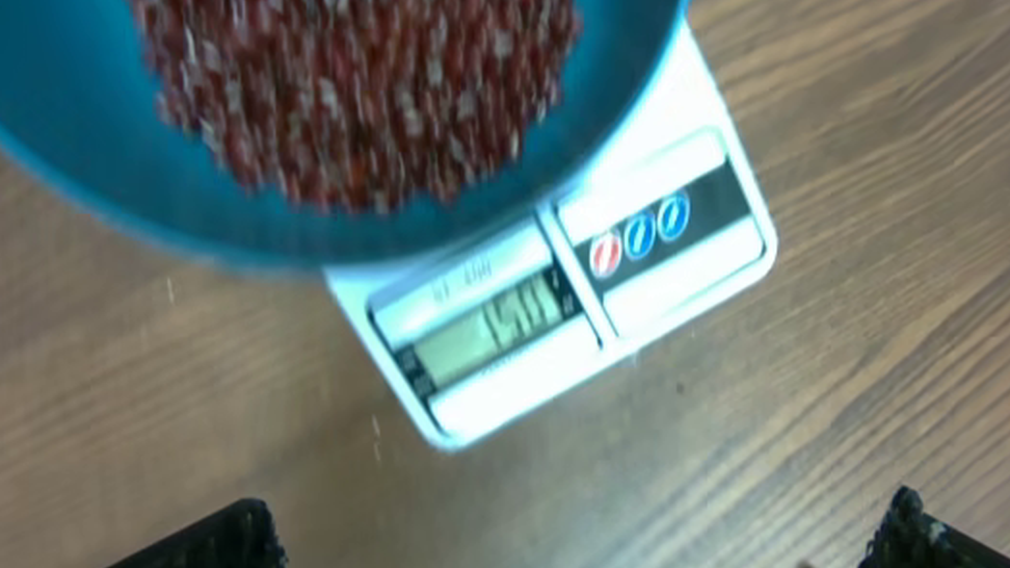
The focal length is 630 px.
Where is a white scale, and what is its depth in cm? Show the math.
Location: (492, 322)
Opposite edges: (382, 369), (739, 140)
Size in pixels = √((739 - 382)² + (369 - 140)²) = 424 px
Physical size ≈ 15.2 cm
Distance = focal length · physical size / size in pixels = 630 · 15.2 / 424 = 22.6 cm
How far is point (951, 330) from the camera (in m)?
0.273
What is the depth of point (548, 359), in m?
0.231
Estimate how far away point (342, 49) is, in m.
0.174
